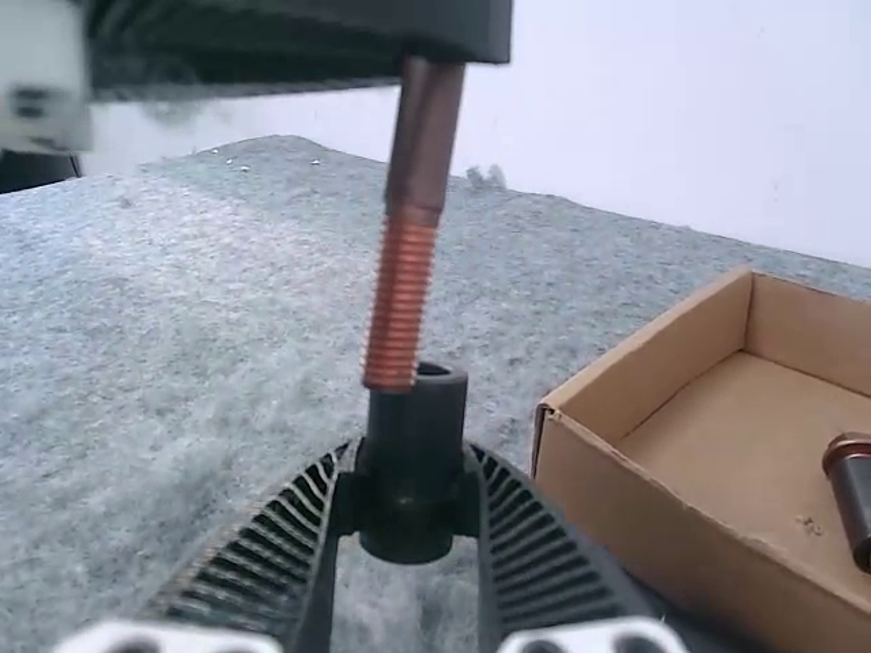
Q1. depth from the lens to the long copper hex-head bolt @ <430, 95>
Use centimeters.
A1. 8.9 centimetres.

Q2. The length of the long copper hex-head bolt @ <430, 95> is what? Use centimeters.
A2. 5.0 centimetres.

